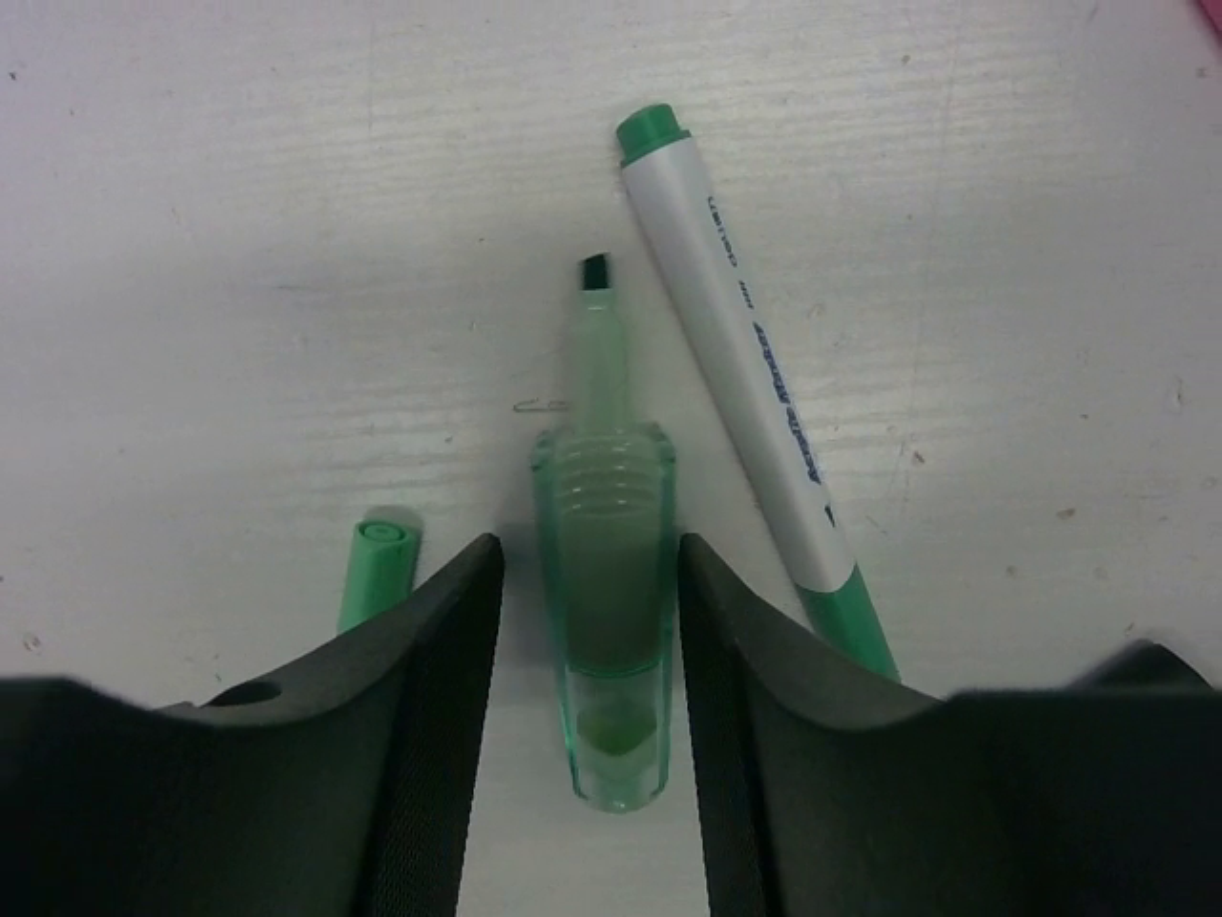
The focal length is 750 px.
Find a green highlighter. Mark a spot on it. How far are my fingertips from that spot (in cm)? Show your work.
Where the fingertips would meet: at (581, 587), depth ≈ 14.8 cm
Green highlighter: at (604, 467), depth ≈ 13.0 cm
Ahead = object depth - fingertip depth = 13.0 - 14.8 = -1.8 cm
Right of the fingertips ≈ 0.5 cm
Down from the fingertips ≈ -2.4 cm
Total distance = √(ahead² + right² + down²) = √((-1.8)² + 0.5² + (-2.4)²) = 3.0 cm
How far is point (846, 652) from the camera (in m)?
0.150
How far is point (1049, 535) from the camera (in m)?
0.149
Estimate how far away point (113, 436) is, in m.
0.146
